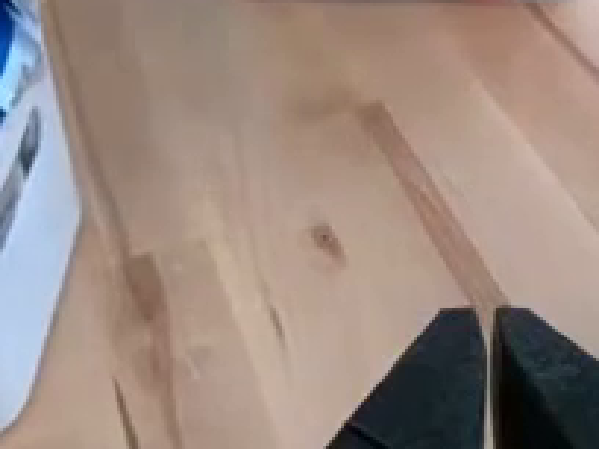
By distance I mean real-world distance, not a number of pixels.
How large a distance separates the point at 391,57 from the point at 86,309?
0.177m

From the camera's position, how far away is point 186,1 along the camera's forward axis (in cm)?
48.4

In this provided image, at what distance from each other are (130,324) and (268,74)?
14.4cm

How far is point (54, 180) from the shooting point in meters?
0.344

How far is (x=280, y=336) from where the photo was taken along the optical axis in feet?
1.074

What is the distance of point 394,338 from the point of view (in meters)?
0.320

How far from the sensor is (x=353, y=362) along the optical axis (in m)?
0.315

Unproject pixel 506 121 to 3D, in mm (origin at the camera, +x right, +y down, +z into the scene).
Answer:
(86, -42, 390)

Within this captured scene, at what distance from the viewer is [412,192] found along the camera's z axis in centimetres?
36.8

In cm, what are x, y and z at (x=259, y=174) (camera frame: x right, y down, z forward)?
(-1.4, -2.0, 38.6)

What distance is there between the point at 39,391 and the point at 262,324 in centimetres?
7.4

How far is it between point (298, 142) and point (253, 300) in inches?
3.32

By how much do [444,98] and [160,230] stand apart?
131 mm

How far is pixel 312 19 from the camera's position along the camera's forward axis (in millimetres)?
461

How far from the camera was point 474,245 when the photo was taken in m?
0.344

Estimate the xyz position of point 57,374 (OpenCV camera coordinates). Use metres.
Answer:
(-0.078, 0.049, 0.328)

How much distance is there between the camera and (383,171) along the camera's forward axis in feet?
1.242
